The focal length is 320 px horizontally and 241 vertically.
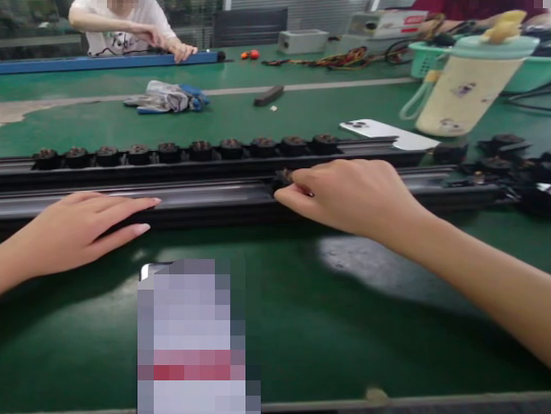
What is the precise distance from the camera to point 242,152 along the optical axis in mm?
440

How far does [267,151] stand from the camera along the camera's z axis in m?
0.447

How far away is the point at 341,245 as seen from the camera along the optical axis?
1.246ft

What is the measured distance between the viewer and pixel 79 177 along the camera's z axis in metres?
0.365

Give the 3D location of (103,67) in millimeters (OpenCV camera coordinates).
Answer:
(-629, -711, 1019)

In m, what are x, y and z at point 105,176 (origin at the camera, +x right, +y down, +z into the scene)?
(-0.216, -0.051, 0.374)

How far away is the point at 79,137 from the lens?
0.518 m

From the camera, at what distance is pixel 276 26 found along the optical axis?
197.8 cm

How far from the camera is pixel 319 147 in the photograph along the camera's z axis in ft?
1.564

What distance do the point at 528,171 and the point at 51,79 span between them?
1.422 metres

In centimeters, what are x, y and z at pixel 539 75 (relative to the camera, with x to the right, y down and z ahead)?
(54.1, -38.8, 88.1)

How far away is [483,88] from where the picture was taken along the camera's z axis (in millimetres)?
565

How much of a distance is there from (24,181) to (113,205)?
0.194m

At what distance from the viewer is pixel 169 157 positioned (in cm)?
41.2

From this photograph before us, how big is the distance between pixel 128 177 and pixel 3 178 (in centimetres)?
17.0
